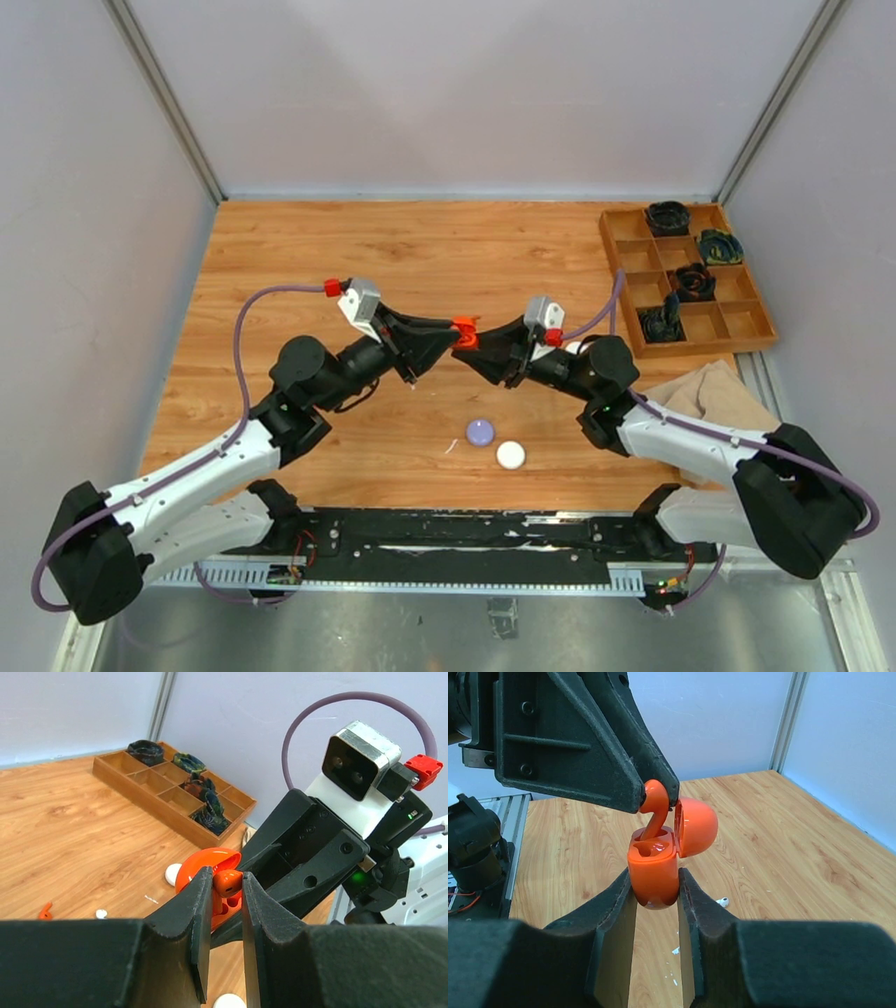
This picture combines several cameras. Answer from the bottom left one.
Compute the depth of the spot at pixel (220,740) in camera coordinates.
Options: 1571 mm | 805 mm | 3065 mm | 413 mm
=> 805 mm
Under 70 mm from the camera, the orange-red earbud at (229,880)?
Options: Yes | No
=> No
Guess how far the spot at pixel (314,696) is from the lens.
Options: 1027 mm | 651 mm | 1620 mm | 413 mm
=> 651 mm
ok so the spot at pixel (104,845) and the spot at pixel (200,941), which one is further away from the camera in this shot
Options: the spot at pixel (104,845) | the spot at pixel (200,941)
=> the spot at pixel (104,845)
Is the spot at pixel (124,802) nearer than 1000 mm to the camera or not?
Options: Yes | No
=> Yes
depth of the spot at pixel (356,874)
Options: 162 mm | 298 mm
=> 298 mm
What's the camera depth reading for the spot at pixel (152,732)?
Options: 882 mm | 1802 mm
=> 882 mm
